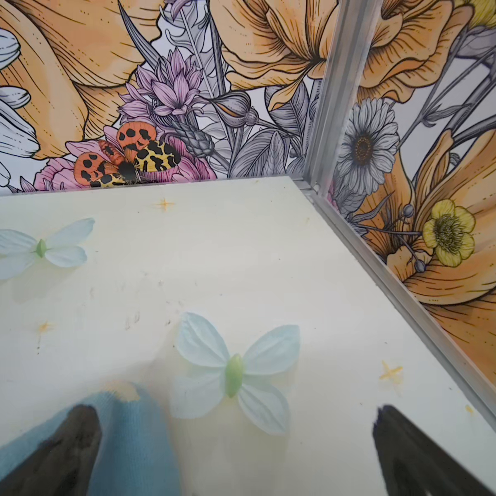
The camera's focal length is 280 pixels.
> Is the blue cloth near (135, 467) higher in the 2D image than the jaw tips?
no
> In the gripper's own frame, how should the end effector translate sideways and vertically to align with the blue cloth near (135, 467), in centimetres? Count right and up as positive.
-6, -9
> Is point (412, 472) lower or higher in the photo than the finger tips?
lower
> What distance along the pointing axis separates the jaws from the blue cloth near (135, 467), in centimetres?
3
